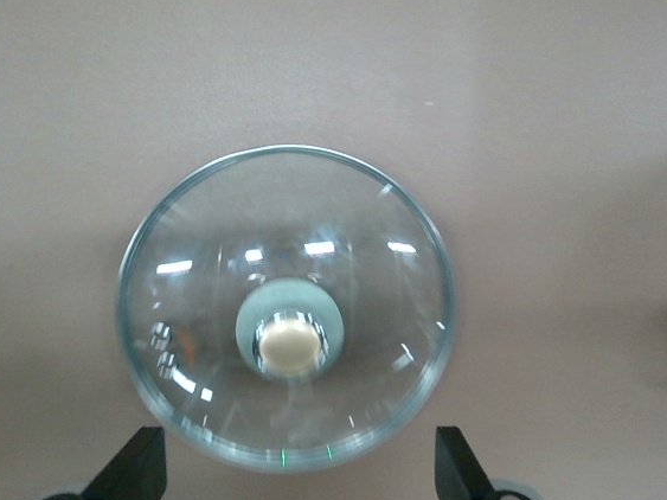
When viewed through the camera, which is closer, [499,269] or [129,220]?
[129,220]

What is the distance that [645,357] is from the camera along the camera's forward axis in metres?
0.38

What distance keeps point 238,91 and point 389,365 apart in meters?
0.23

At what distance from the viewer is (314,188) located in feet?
1.06

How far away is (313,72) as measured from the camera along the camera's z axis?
311mm

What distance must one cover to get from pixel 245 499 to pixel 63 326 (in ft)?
0.63

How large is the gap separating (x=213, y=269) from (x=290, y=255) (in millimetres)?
56

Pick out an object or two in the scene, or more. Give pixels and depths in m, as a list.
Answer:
- lid (185,236): 0.320 m

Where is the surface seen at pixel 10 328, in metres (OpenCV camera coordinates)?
(-0.228, 0.056, 0.318)

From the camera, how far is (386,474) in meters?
0.37

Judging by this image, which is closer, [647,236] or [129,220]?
[129,220]

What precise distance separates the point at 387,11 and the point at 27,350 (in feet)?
1.13

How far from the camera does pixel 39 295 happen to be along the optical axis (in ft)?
1.04

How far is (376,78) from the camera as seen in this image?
316 millimetres

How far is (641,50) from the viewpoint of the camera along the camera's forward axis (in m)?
0.33

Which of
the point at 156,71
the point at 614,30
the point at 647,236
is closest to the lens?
the point at 156,71

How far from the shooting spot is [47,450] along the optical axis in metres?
0.34

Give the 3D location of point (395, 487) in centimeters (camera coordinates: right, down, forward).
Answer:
(5.1, 19.6, 37.1)
